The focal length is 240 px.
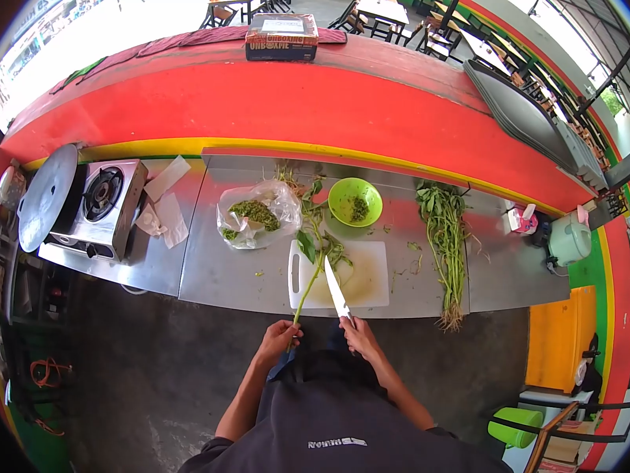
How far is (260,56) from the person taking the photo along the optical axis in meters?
0.445

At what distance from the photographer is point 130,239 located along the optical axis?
687mm

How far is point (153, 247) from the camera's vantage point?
699mm

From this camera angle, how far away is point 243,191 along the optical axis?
2.002ft

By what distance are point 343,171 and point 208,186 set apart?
50.4 centimetres

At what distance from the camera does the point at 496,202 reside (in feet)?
3.100

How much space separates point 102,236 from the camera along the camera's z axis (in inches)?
22.97

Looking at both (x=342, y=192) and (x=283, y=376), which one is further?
(x=342, y=192)

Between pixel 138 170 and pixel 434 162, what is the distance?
3.550 ft

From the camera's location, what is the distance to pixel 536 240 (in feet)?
2.806

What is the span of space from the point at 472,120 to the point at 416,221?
0.419m

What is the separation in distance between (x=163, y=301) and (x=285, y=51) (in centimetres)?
155.4

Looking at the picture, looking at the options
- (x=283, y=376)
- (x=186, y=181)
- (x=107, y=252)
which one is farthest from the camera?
(x=186, y=181)

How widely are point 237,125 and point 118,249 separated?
572 millimetres

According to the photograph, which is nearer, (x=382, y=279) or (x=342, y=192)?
(x=382, y=279)

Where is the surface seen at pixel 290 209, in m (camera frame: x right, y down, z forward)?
(-0.070, -0.079, 0.692)

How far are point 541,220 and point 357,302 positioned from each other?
1075 mm

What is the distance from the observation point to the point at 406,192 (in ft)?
2.873

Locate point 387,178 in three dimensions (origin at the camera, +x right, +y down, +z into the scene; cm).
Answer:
(27.7, -22.2, 88.2)

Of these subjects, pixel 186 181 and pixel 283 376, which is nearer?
pixel 283 376

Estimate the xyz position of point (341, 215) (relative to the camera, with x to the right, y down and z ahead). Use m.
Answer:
(0.088, -0.069, 0.786)

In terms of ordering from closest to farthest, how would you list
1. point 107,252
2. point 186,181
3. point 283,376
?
point 283,376 < point 107,252 < point 186,181

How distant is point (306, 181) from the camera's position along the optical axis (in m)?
0.830
